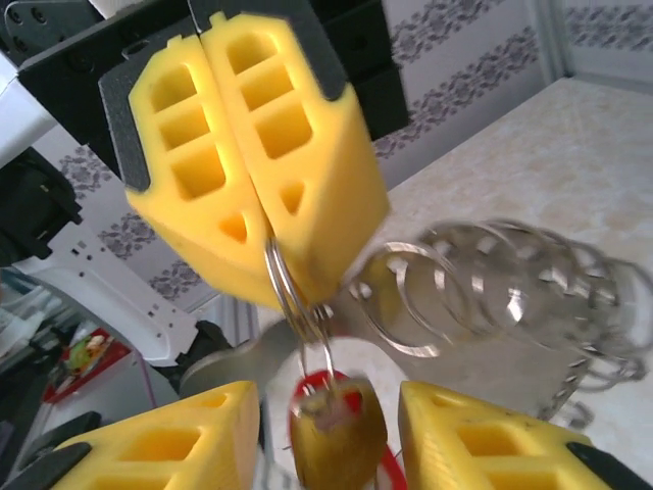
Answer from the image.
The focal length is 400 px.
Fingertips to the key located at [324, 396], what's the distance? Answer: 0.7 cm
